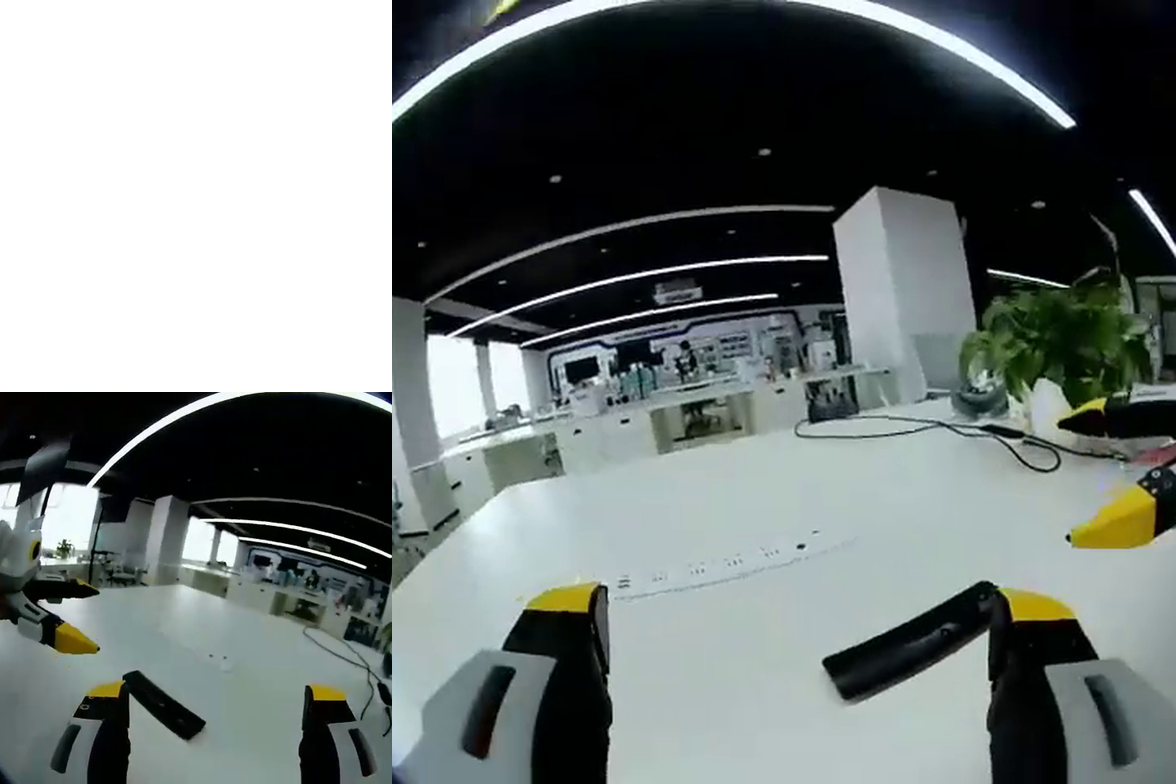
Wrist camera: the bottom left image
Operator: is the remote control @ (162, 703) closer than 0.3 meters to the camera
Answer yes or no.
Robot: yes
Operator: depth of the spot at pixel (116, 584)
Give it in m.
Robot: 2.87 meters
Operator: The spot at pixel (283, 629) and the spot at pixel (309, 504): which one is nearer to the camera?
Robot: the spot at pixel (283, 629)
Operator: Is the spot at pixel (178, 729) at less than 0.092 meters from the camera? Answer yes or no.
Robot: no
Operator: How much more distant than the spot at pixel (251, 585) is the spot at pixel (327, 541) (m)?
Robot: 0.83 meters
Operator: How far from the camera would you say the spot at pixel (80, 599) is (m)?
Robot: 0.57 meters
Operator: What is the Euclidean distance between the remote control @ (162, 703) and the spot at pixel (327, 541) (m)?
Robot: 4.93 meters
